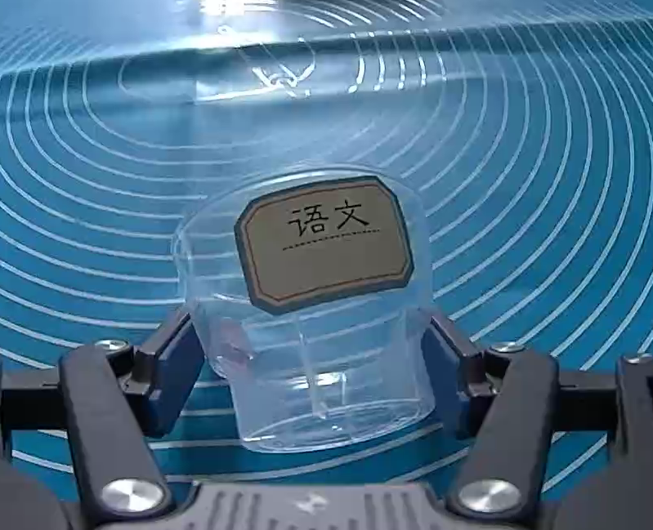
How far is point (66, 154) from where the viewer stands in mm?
232

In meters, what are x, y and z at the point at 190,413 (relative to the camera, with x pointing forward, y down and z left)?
(0.156, 0.040, 0.035)

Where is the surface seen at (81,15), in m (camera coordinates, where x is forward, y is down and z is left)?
(0.321, -0.145, 0.147)

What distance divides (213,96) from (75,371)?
0.190 metres

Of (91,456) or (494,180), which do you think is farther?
(494,180)

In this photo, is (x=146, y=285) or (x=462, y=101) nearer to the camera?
(x=146, y=285)

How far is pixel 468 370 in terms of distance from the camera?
106 millimetres

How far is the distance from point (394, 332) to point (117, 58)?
0.222 meters

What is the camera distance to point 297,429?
0.136 meters

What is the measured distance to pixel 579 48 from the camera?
0.291 metres

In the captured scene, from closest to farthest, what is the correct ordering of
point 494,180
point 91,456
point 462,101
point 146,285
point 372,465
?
point 91,456 → point 372,465 → point 146,285 → point 494,180 → point 462,101

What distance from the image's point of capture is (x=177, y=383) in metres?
0.116

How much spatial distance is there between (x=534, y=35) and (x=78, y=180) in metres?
0.238

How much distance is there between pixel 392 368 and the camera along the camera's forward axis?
0.135m

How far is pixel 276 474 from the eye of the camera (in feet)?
0.474

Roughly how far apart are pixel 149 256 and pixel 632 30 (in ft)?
0.953

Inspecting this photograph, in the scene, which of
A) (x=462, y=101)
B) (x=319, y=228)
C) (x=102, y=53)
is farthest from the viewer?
(x=102, y=53)

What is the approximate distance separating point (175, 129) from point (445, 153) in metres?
0.110

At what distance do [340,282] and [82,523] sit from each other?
7.1 cm

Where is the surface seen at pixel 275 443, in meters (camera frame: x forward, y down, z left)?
(0.138, 0.042, 0.011)

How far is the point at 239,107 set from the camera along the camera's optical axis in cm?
25.3

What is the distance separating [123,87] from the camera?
0.870 feet
